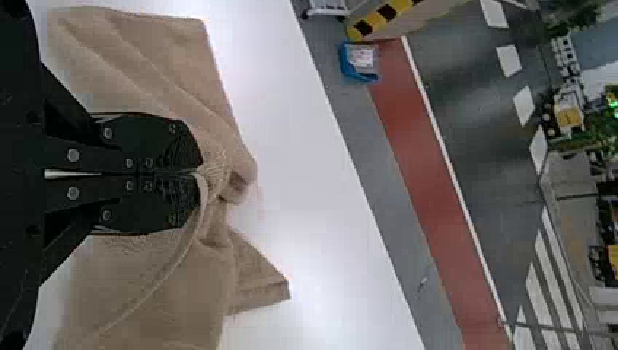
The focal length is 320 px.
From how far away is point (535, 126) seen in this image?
6.713 metres

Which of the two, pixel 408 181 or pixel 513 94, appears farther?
pixel 513 94

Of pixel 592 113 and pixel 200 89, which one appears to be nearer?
pixel 200 89

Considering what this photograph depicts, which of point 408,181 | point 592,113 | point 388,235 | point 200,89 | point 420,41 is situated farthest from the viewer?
point 592,113

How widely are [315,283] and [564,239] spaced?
24.733 ft

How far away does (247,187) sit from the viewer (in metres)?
0.403

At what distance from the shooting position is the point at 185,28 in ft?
1.284

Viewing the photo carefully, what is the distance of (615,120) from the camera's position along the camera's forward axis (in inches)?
286.75

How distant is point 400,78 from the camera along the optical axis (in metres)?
2.672

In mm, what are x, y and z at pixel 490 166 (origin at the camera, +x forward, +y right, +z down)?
(3908, 2258, -83)

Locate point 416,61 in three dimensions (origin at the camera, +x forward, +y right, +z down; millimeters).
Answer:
(2979, 1014, -1059)

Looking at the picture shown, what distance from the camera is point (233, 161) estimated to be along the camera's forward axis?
1.231 feet

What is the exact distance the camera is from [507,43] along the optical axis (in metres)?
6.542

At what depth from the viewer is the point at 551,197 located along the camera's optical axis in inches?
238.26

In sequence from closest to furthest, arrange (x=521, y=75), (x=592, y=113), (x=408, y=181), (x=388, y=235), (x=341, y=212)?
(x=341, y=212) < (x=388, y=235) < (x=408, y=181) < (x=521, y=75) < (x=592, y=113)

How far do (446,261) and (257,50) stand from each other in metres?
2.552

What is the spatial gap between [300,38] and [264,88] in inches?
5.72

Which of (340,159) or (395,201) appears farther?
(395,201)

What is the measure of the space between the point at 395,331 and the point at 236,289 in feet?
1.119

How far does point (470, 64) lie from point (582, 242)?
19.468 feet

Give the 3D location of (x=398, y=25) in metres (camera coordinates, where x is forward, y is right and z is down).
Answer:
(2.302, 0.656, -1.087)

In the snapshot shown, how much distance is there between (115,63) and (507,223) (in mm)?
4524

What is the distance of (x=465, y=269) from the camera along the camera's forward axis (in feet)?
9.044
